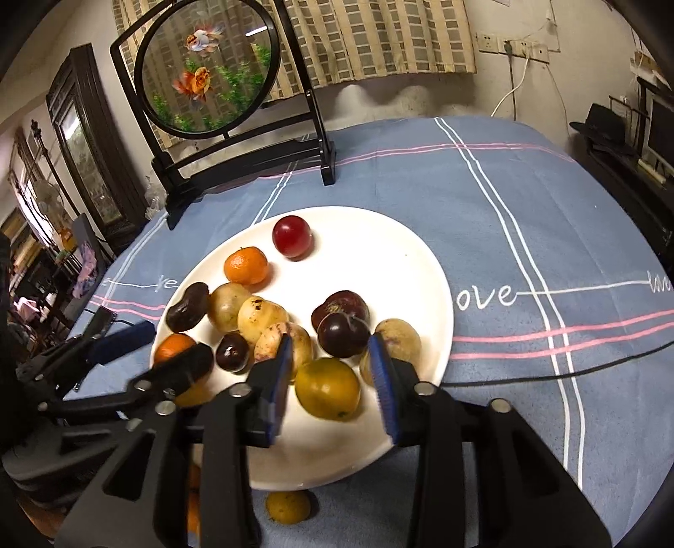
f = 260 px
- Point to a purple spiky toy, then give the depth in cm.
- I can't see the purple spiky toy here.
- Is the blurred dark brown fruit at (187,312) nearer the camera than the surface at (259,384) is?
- no
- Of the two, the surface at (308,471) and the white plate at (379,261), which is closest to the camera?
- the surface at (308,471)
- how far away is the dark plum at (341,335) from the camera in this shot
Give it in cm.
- 15 centimeters
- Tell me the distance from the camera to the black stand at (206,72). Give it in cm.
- 30 centimeters
